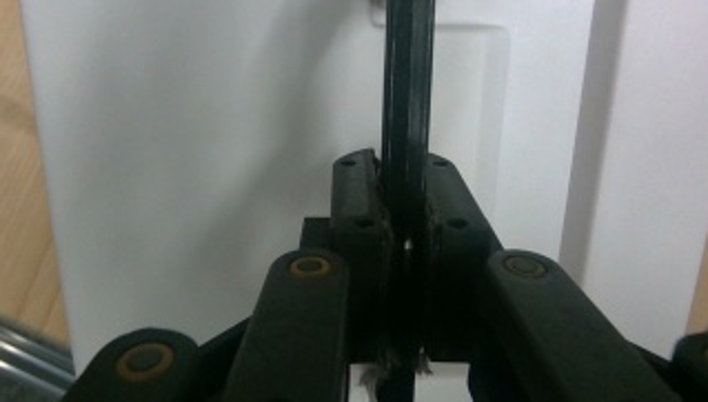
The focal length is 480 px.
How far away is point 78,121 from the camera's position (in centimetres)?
16.1

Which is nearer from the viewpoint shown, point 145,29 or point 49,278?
point 145,29

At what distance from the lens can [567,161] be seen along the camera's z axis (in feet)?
0.579

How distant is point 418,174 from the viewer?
86 mm

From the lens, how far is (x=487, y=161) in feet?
0.572

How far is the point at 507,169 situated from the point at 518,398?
0.123m

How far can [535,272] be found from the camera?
0.072 metres

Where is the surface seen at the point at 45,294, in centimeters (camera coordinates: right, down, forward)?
(-12.3, 3.7, 18.9)

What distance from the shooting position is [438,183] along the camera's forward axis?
97 mm

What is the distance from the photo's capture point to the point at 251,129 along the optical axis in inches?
6.54

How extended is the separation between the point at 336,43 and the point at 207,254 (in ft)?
0.296

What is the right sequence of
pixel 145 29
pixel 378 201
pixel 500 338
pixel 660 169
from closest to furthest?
1. pixel 500 338
2. pixel 378 201
3. pixel 145 29
4. pixel 660 169

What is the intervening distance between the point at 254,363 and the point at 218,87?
0.408ft

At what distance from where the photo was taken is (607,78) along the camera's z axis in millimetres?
167

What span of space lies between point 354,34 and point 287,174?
0.054 m

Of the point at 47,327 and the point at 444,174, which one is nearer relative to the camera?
the point at 444,174

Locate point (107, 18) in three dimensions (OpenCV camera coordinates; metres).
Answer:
(-0.080, -0.059, 0.149)

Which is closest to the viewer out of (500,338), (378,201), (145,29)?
(500,338)

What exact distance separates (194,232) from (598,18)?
6.31 inches

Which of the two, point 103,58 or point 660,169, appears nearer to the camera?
point 103,58

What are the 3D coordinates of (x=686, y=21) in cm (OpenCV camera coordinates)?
(11.3, -6.1, 16.1)

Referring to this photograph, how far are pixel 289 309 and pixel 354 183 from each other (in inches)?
1.50

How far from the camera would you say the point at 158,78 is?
159mm
